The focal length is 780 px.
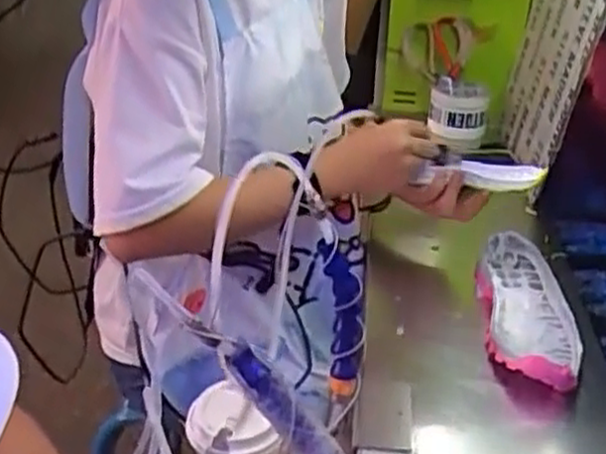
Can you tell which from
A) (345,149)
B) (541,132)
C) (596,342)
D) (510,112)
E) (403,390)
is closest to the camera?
(403,390)

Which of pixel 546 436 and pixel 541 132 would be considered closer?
pixel 546 436

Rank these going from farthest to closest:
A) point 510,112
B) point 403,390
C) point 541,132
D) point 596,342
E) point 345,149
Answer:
point 510,112
point 541,132
point 345,149
point 596,342
point 403,390

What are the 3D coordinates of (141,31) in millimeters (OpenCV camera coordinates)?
(-151, -183, 726)

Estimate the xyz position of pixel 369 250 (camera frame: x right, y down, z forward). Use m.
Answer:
(0.090, 0.032, 1.055)

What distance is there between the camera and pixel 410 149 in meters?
0.859

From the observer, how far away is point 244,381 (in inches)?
21.94

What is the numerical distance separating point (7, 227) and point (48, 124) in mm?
206

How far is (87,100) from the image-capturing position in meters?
0.860

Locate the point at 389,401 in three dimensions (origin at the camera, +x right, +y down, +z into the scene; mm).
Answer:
(79, 160, 714)

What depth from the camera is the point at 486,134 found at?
1.411 metres

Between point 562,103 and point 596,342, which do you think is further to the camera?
point 562,103

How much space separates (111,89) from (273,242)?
0.271 meters

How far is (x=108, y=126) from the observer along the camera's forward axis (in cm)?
76.3

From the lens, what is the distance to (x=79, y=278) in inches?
50.75

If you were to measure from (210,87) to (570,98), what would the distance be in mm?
493

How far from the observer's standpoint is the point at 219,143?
2.729 ft

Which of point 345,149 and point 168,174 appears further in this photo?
point 345,149

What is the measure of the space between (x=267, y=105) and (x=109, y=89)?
0.642 feet

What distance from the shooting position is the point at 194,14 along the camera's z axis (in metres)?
0.768

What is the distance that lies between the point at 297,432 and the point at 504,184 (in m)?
0.426

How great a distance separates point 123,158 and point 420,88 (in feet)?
2.834

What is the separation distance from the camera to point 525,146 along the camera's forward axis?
1226mm
